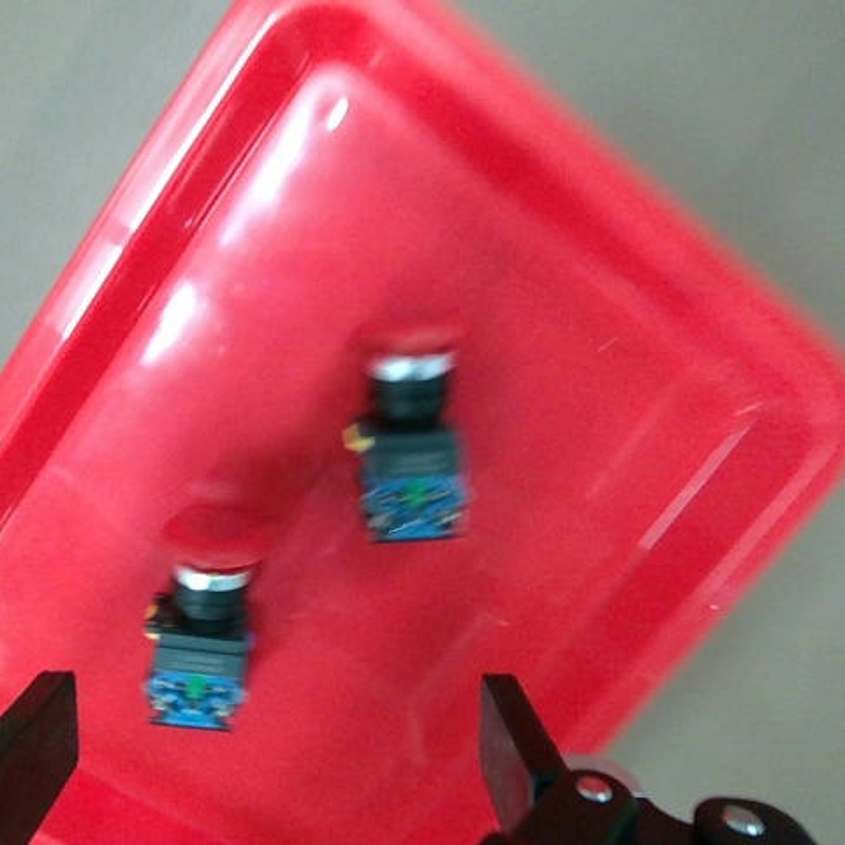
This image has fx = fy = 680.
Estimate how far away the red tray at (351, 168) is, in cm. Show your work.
Actual size ≈ 26.1 cm
Edges: (35, 318), (635, 707)
Size in pixels = √((635 − 35)² + (707 − 318)²) = 715 px
Depth = focal length × actual size / size in pixels = 680 × 26.1 / 715 = 24.8 cm
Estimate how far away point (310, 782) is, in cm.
29.3
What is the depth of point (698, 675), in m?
0.293
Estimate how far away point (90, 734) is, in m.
0.280
